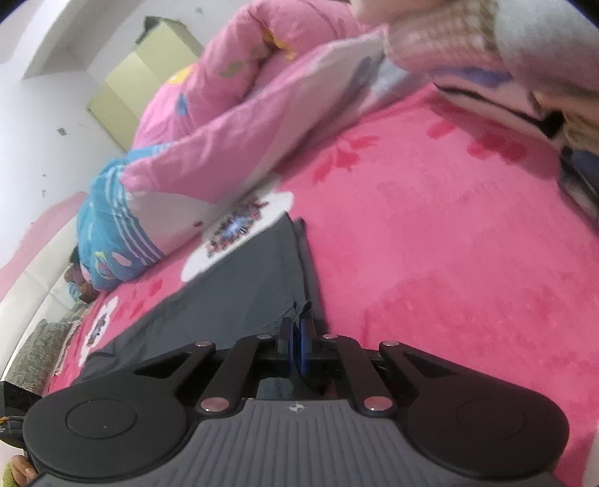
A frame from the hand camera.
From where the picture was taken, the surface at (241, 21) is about 36.0 centimeters away.
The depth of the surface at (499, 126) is 18.9 centimeters.
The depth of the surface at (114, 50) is 155.9 centimeters.
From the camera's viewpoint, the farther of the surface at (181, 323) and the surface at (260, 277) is the surface at (181, 323).
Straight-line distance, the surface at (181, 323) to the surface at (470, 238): 28.4 centimeters.
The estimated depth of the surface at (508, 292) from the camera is 10.5 centimeters.
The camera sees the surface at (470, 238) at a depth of 14.1 centimeters.
